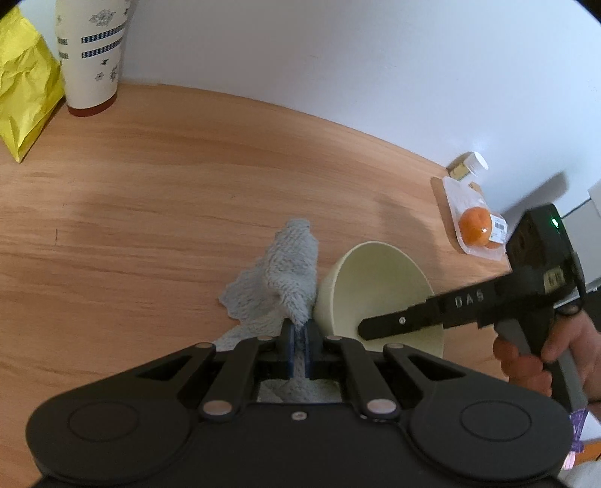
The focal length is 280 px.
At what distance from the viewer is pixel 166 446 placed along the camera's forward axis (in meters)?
0.04

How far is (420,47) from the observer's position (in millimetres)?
249

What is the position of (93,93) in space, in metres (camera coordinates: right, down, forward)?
(-0.218, -0.170, 0.194)

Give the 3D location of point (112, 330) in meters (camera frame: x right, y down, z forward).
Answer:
(-0.136, 0.053, 0.163)

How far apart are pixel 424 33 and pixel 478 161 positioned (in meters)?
0.25

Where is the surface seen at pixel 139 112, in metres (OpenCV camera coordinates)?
(-0.180, -0.160, 0.243)

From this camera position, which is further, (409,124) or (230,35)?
(409,124)

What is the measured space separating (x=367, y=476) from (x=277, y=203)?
0.25 metres

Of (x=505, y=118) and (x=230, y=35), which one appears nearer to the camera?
(x=230, y=35)

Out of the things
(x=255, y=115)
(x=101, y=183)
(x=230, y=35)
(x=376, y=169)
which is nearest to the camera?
(x=101, y=183)

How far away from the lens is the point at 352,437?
0.05 meters

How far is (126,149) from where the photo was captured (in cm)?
22.1

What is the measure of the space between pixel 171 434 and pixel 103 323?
165 millimetres

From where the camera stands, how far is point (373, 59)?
0.27 meters

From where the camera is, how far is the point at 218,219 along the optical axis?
0.23 meters

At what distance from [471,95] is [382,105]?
14.3 cm

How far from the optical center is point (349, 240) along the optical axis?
28.6 centimetres

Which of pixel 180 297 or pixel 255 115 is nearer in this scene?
pixel 180 297

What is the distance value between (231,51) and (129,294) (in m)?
0.28

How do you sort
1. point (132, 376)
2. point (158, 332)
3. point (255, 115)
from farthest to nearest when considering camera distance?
point (255, 115) → point (158, 332) → point (132, 376)

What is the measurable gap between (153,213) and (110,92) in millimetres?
168

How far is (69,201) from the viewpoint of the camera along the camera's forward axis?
17.9 cm

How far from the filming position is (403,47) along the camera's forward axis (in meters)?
0.25
